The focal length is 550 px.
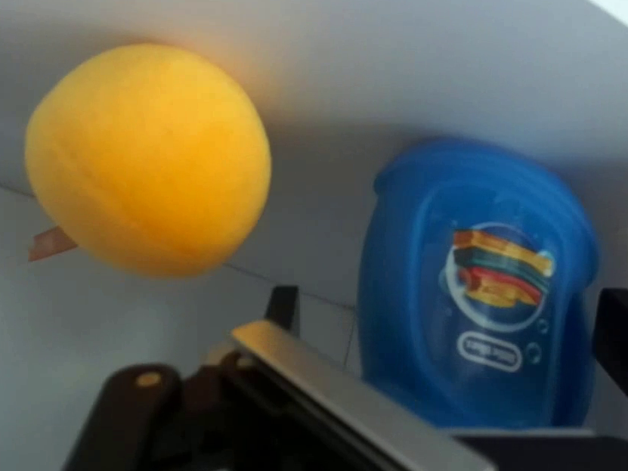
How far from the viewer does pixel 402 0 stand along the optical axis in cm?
12.4

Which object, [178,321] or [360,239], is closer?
[360,239]

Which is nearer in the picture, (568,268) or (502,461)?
(502,461)

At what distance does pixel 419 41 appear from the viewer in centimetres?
13.4

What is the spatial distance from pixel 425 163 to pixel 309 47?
0.152ft

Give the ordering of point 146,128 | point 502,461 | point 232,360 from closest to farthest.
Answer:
point 502,461, point 232,360, point 146,128

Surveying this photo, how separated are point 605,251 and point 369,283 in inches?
4.00

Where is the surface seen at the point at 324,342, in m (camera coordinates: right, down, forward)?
(0.007, 0.069, 0.358)

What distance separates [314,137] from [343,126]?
14 mm

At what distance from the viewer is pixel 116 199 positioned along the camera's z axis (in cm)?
13.8

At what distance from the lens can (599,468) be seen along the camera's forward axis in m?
0.084

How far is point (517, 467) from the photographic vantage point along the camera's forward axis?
0.081 metres

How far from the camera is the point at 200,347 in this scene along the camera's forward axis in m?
0.325

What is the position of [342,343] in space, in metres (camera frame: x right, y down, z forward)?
(0.019, 0.070, 0.361)

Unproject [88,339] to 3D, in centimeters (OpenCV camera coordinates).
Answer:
(-12.0, 5.5, 30.4)

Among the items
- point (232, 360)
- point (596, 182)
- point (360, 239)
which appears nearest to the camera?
point (232, 360)

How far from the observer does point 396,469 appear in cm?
7.6

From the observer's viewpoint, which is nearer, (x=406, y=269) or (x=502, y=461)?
(x=502, y=461)

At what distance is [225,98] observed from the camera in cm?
15.1

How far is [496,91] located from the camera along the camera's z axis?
0.144 m

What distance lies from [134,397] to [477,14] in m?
0.106

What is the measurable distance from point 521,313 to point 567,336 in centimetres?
1.7

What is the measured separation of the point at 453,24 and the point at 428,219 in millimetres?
50
